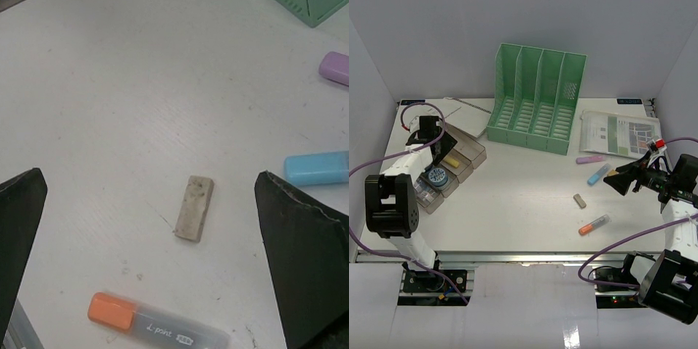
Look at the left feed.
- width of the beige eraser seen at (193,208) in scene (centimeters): 2
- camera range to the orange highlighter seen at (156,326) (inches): 12
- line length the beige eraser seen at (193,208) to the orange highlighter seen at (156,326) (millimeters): 96
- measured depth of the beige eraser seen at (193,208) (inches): 13
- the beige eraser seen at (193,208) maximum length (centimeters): 5
